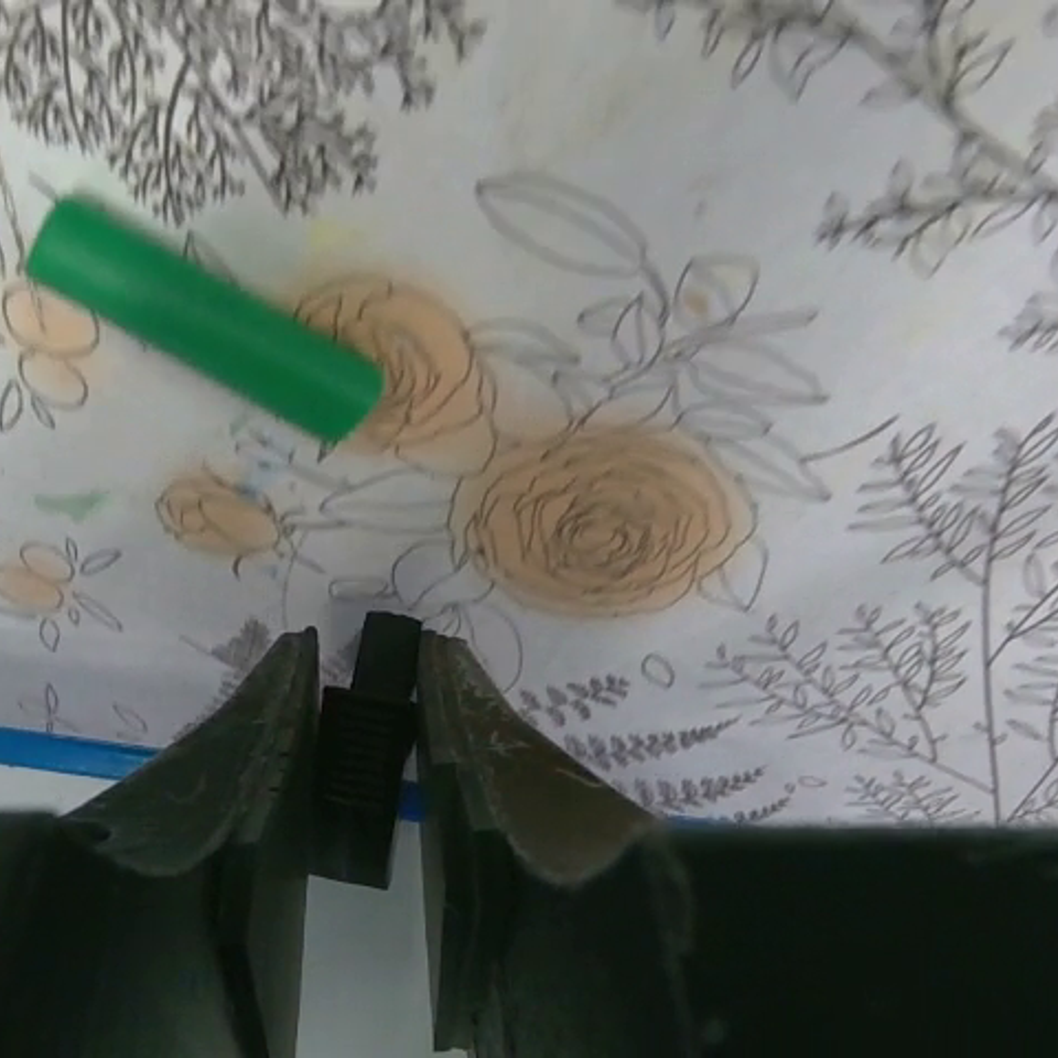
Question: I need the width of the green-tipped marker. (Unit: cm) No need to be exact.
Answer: approx. 1 centimeter

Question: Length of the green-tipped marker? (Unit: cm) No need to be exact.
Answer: approx. 4 centimeters

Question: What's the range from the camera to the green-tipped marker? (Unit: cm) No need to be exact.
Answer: approx. 11 centimeters

